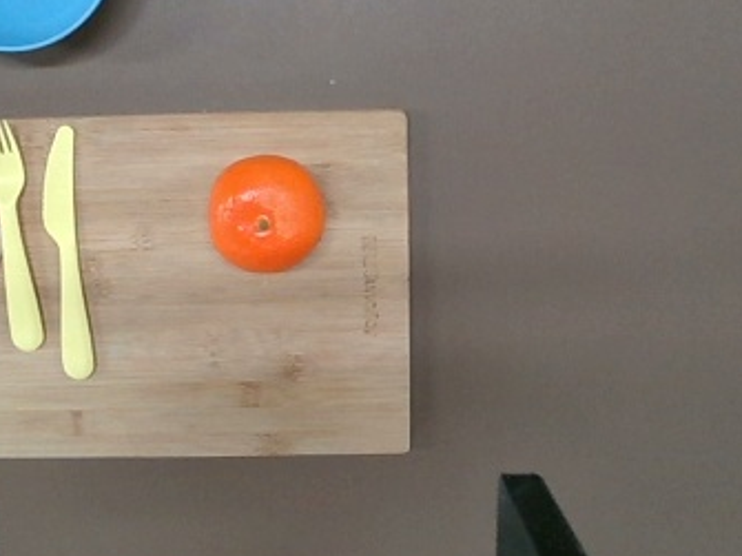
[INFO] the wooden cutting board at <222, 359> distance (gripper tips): 43.7 cm
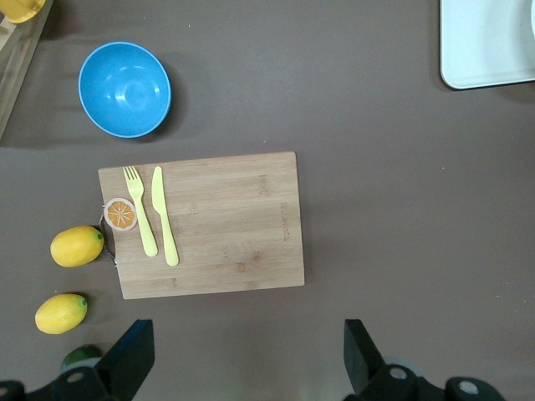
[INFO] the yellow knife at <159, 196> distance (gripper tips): 42.6 cm
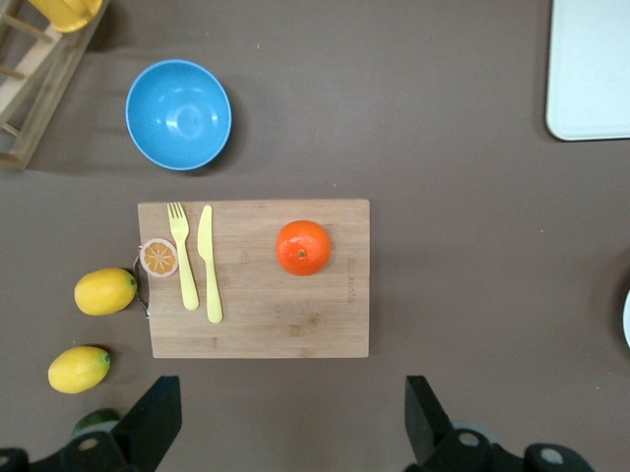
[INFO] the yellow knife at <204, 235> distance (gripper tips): 41.7 cm
